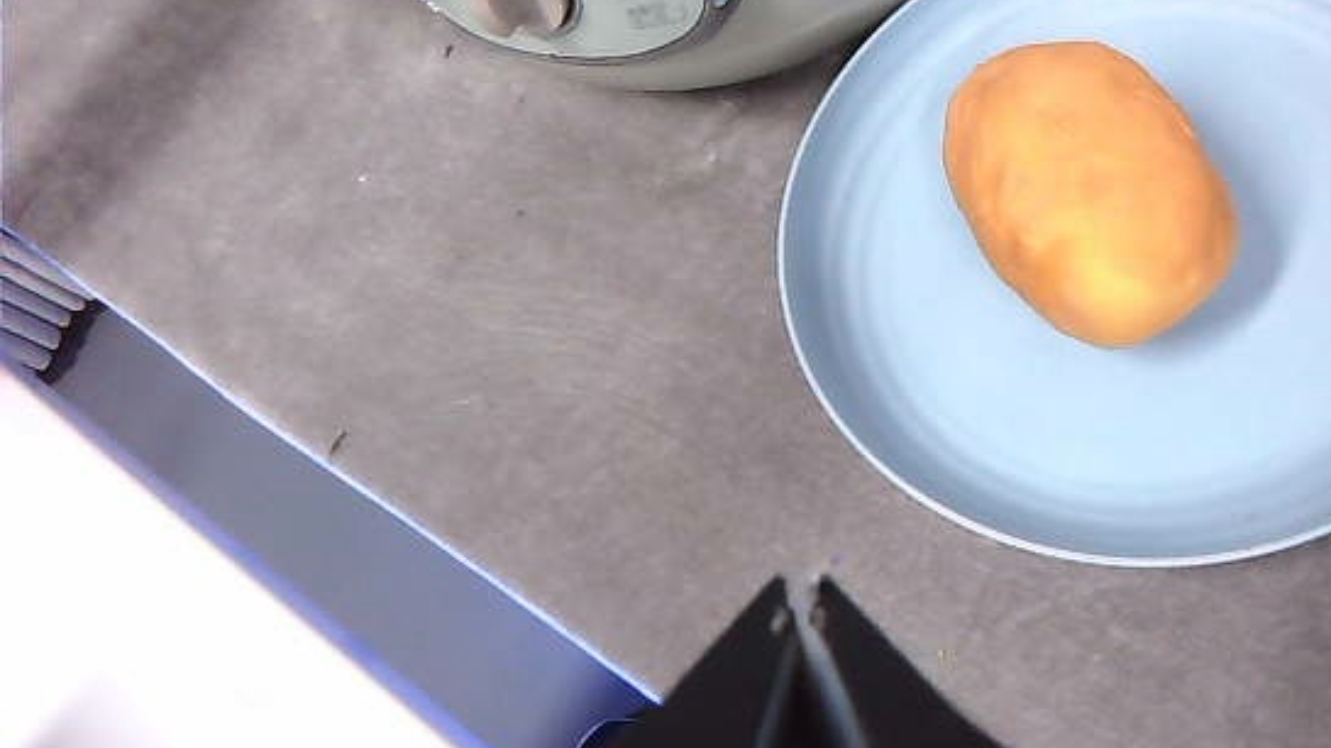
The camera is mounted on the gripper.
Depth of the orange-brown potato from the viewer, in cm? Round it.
about 26 cm
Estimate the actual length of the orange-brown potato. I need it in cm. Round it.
about 9 cm
